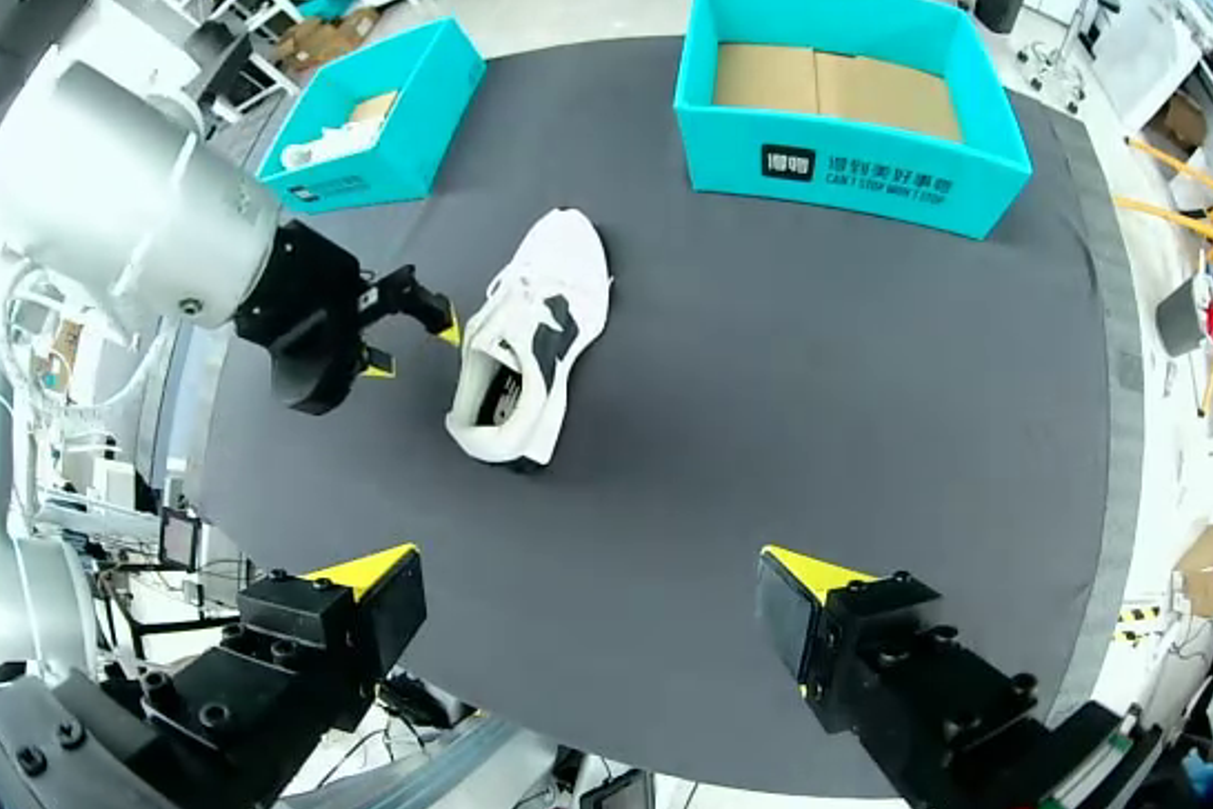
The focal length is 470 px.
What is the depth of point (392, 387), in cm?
58.3
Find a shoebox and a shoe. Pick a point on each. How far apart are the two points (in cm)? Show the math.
Shoebox: pixel (840, 94), depth ≈ 47.2 cm
Shoe: pixel (540, 316), depth ≈ 44.3 cm
Difference in the image plane ≈ 50.0 cm
Depth difference = 47.2 − 44.3 = 2.9 cm
Distance = √(difference in the image plane² + depth difference²) = √(50.0² + 2.9²) = 50.1 cm
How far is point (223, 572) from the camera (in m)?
1.426
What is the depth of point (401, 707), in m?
0.765
